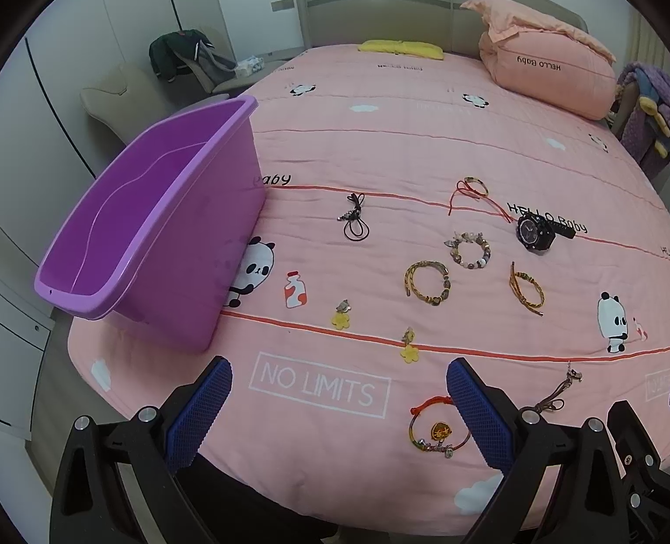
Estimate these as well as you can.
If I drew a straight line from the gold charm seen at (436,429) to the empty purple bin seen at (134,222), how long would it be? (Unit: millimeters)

535 millimeters

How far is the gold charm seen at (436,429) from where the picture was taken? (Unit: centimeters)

22.5 centimeters

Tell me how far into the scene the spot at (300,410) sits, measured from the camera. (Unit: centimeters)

25.5 centimeters

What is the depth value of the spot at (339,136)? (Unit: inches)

21.7 inches

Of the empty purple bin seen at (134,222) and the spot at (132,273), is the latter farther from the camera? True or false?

false

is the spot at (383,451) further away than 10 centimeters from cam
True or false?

true

